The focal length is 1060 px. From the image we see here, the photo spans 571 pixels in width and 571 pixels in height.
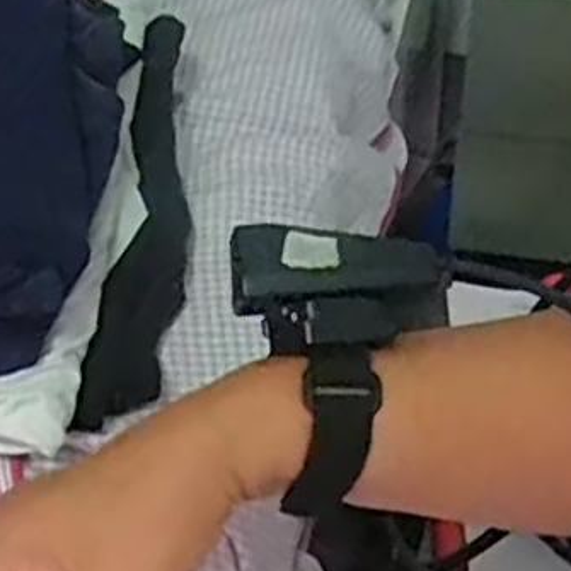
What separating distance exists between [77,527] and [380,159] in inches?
14.58

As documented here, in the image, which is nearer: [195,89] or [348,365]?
[348,365]

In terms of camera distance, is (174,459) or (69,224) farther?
(69,224)

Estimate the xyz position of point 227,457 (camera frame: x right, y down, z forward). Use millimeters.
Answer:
(-19, 56, 343)

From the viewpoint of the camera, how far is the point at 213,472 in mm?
340

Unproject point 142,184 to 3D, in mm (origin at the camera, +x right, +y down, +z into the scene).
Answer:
(-70, -49, 516)

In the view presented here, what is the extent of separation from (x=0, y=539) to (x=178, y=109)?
0.32 meters

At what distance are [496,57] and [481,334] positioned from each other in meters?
0.51

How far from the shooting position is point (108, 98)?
49.3 cm

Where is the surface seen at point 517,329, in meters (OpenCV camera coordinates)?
(0.081, 0.016, 0.371)

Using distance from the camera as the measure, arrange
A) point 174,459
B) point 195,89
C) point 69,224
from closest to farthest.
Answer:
point 174,459 < point 69,224 < point 195,89

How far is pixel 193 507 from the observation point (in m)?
0.34

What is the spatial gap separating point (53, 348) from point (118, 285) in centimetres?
5.2

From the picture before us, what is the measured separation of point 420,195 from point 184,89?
2.235 feet

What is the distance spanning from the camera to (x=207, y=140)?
1.912 feet

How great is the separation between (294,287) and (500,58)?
21.17 inches

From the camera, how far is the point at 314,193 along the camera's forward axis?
57.8 centimetres

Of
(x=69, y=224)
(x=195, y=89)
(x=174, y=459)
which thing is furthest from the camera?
(x=195, y=89)

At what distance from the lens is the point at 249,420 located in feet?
1.14

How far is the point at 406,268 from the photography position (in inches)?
14.39

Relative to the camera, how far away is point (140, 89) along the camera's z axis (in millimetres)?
543

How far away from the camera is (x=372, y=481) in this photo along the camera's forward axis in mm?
371
